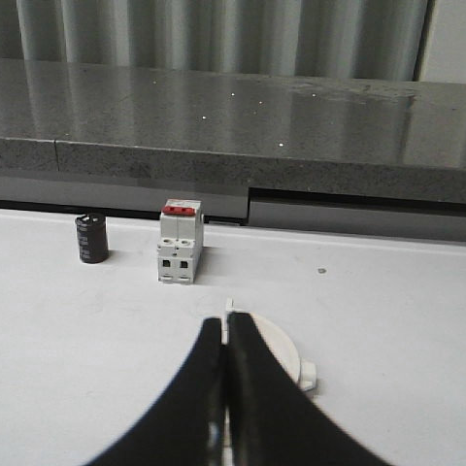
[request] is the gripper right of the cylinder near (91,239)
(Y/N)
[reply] Y
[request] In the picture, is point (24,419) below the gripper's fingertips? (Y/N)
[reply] Y
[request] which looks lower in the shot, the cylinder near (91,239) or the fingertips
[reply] the fingertips
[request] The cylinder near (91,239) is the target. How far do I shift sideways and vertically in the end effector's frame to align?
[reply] left by 14.3cm and down by 12.1cm
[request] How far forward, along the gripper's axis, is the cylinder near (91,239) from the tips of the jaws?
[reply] 36.1cm
